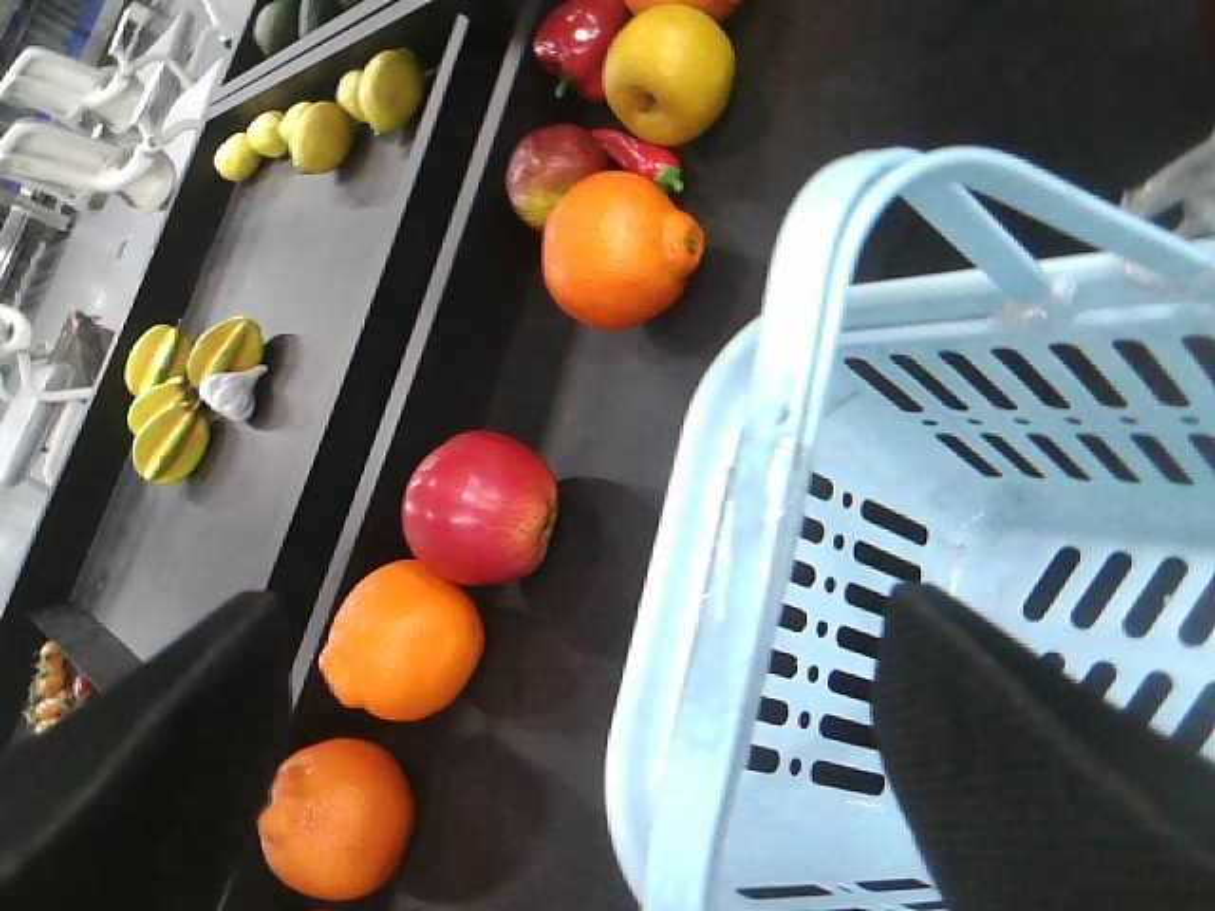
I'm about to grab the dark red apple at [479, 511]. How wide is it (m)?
Close to 0.091m.
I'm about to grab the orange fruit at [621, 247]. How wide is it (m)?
Close to 0.091m.
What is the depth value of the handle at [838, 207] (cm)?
Roughly 17.6cm.
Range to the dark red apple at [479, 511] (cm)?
53.8cm from the camera.
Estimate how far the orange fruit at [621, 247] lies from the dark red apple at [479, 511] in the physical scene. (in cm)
Roughly 17.1cm in a straight line.
